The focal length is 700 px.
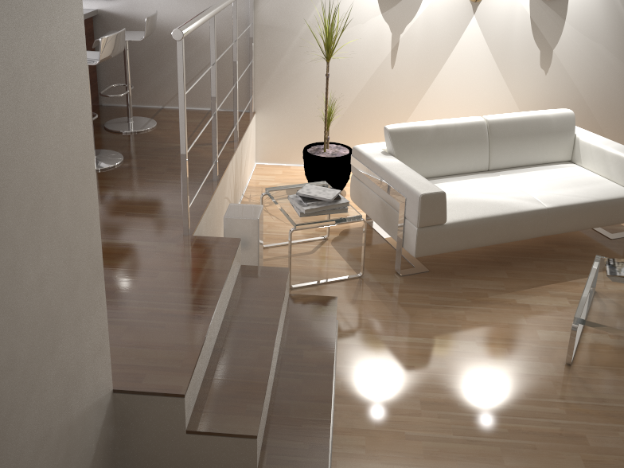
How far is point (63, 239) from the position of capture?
1915 millimetres

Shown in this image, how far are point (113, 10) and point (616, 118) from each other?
4.05m

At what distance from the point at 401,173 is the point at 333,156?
1.09m

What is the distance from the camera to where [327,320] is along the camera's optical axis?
3.45m

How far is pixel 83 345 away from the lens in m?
2.15

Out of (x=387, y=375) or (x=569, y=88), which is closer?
(x=387, y=375)

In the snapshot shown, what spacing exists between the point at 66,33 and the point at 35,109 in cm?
27

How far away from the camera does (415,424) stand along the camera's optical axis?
304cm

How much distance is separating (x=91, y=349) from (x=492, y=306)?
2369 millimetres

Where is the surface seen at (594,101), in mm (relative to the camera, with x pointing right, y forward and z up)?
(2203, 5399, 1034)

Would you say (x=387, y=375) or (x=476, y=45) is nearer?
(x=387, y=375)

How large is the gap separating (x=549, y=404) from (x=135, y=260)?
1.97 m

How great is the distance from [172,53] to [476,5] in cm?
240

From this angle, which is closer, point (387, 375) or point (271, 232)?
point (387, 375)

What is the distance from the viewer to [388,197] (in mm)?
4158

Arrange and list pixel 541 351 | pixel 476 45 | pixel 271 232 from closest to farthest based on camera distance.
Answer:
pixel 541 351, pixel 271 232, pixel 476 45

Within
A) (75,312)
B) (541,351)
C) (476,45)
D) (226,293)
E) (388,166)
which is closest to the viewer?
(75,312)

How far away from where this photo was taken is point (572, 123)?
15.9 ft

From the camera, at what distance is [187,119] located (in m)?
5.36

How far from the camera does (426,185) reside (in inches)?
154

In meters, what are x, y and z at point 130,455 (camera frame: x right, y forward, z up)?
(-0.65, 2.59, -0.78)

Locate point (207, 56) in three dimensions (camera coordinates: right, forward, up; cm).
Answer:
(-84, 543, 141)

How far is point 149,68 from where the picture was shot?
18.1 feet
